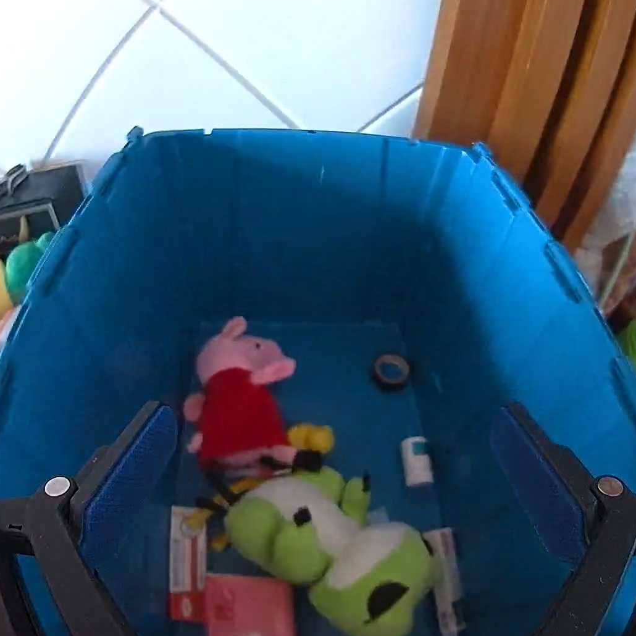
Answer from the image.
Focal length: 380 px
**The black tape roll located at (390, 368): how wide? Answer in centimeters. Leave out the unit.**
5.7

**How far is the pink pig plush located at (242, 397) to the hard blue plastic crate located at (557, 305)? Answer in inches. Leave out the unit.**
12.6

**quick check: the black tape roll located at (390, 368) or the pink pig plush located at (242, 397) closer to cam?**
pink pig plush

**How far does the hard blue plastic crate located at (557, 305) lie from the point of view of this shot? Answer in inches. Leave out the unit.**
10.3

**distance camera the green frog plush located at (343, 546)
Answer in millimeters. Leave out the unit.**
284

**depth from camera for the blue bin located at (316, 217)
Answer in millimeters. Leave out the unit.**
455

